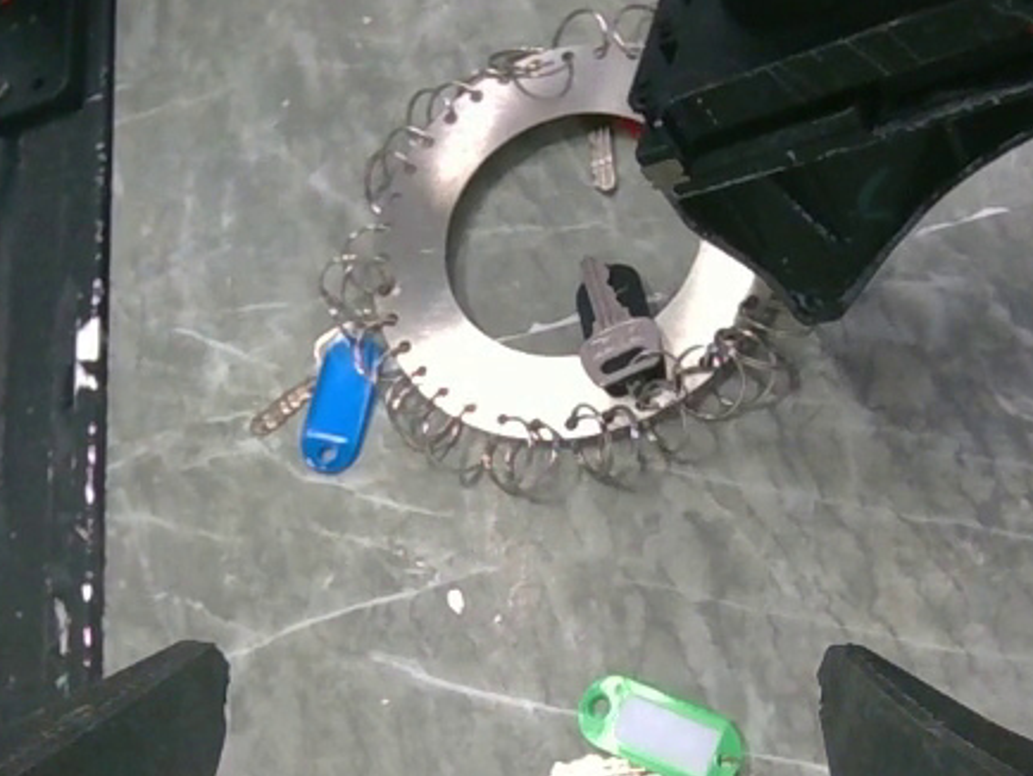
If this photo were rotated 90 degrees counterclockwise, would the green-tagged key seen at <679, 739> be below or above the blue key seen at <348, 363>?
Above.
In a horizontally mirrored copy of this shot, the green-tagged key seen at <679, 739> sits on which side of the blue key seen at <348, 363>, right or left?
Left.
